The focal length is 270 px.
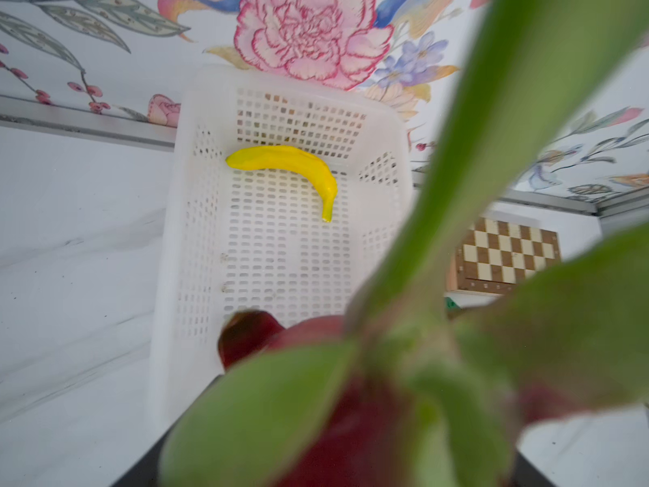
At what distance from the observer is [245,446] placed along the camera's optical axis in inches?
2.61

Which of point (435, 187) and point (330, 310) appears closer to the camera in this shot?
point (435, 187)

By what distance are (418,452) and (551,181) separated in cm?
69.8

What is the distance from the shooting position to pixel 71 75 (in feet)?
1.043

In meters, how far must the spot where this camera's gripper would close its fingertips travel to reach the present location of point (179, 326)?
0.210

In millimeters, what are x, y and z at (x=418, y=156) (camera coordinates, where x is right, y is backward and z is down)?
(166, -470, -144)

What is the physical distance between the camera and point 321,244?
0.392 metres

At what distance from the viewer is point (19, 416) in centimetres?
27.8

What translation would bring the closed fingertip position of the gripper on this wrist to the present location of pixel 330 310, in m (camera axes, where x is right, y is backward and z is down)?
(0.006, -0.281, 0.036)

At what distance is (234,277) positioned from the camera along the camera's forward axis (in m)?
0.352

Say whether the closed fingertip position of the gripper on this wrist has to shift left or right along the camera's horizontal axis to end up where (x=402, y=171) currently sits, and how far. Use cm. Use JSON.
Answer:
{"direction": "right", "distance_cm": 9.5}

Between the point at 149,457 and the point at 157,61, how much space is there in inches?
14.32

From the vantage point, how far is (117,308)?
31.7 cm

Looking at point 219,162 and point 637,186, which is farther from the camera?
point 637,186

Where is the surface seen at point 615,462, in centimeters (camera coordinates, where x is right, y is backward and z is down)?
(50.6, -46.5, 35.5)

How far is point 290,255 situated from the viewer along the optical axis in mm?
377

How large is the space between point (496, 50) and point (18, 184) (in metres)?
0.461

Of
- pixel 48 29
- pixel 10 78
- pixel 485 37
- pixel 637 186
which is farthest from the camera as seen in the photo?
pixel 637 186

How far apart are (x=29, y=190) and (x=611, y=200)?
1045 mm

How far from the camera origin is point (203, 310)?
318 mm

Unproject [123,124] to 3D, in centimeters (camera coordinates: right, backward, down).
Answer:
(-27.3, -37.5, -15.1)

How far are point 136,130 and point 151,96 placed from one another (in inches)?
2.21

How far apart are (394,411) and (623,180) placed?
2.572 feet

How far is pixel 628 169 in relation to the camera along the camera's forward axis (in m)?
0.508

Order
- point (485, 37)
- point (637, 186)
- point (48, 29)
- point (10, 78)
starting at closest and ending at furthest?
point (485, 37) → point (48, 29) → point (10, 78) → point (637, 186)

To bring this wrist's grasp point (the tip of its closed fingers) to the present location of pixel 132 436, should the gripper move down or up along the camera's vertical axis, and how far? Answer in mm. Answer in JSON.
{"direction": "down", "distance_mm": 141}

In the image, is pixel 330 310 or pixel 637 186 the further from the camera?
pixel 637 186
